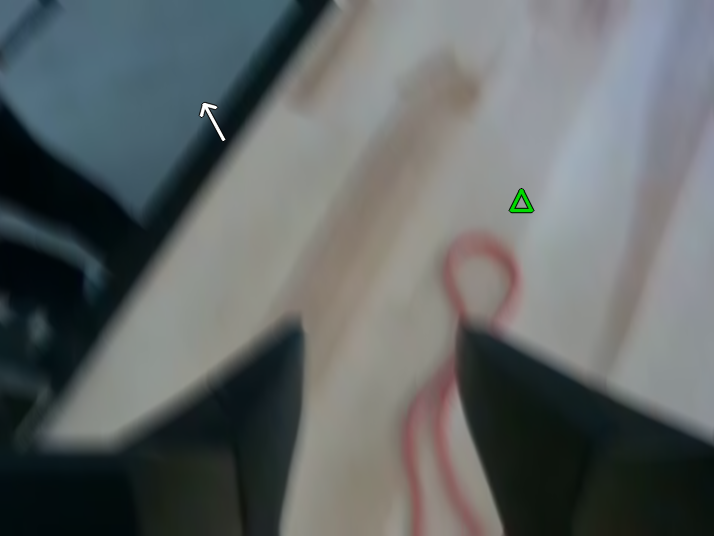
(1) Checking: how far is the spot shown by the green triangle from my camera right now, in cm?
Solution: 19.9
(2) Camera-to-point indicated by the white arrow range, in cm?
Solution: 24.8
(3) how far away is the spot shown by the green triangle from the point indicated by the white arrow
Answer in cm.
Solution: 16.4
